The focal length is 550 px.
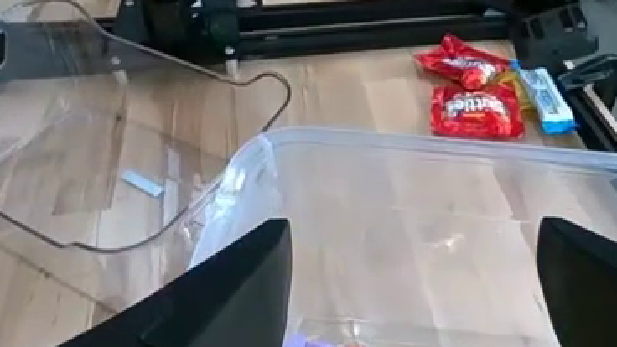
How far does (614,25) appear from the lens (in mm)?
2122

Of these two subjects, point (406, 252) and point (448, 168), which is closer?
point (448, 168)

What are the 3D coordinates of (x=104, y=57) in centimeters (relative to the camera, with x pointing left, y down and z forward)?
(20.3, -11.7, 56.8)

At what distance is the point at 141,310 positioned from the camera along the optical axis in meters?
0.07

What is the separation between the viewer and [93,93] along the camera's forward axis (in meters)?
0.54

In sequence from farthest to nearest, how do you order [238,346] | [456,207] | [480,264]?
1. [456,207]
2. [480,264]
3. [238,346]

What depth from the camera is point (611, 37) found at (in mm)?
2061

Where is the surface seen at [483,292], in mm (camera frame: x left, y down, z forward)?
(-124, 84, 375)

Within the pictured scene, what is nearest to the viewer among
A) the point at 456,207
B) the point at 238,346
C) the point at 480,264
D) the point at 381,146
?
the point at 238,346

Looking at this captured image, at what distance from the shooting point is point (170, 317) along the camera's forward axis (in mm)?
69

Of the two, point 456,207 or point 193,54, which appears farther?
point 193,54

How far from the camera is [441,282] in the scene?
15.10 inches

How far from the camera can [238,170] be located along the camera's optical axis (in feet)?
0.86

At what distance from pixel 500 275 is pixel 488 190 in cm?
8.2

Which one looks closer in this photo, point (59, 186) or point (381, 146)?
point (381, 146)

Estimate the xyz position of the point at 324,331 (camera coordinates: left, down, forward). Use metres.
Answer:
(-0.012, 0.104, 0.365)

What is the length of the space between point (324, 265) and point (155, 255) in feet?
0.40

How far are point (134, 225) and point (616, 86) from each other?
1.513ft

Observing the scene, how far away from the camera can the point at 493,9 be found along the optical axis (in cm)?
59.2

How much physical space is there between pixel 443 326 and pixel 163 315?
0.32m

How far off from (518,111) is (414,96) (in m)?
0.10

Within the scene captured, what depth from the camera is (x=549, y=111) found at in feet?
1.56

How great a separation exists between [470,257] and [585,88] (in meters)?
0.23
